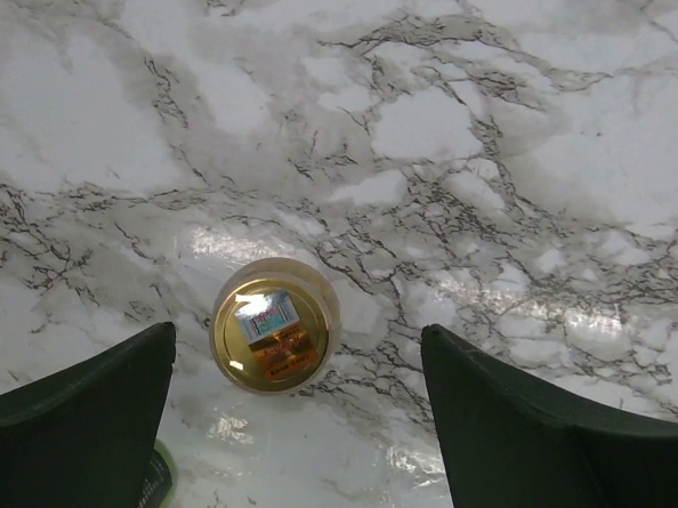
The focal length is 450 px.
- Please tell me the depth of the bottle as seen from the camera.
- 13.9 centimetres.
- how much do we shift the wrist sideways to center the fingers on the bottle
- Left 0.6 centimetres.
